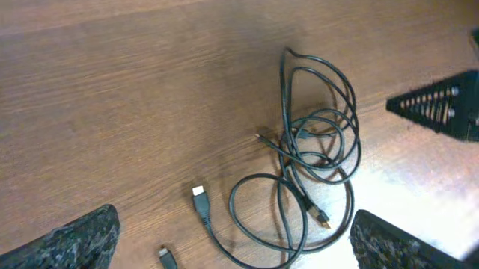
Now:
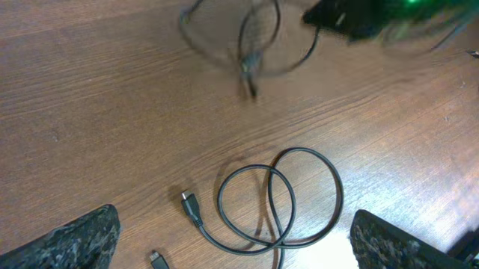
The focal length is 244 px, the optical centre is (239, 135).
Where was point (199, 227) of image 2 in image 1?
[206, 226]
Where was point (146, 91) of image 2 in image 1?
[160, 88]
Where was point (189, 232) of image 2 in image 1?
[198, 229]
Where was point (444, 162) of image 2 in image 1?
[458, 172]
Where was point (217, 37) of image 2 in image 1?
[232, 37]
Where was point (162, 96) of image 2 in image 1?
[175, 93]
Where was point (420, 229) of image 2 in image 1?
[431, 239]
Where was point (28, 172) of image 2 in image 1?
[44, 164]
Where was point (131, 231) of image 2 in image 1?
[141, 226]
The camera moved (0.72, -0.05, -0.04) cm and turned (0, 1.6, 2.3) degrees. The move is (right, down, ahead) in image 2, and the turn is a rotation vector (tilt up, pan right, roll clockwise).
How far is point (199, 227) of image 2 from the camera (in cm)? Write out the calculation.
Match in image 1: (206, 226)
Lens distortion: small
Corrected for the turn = (206, 226) rotated by (0, -1.6, -2.3) degrees = (203, 228)
Shift in x = 203 - 199 = 4 px, too small to triangulate
Estimated depth ≈ 31.5 cm
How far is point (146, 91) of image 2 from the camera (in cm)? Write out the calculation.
Match in image 1: (160, 88)
Lens distortion: small
Corrected for the turn = (160, 88) rotated by (0, -1.6, -2.3) degrees = (151, 91)
Shift in x = 151 - 146 = 5 px, too small to triangulate
Estimated depth ≈ 34.1 cm
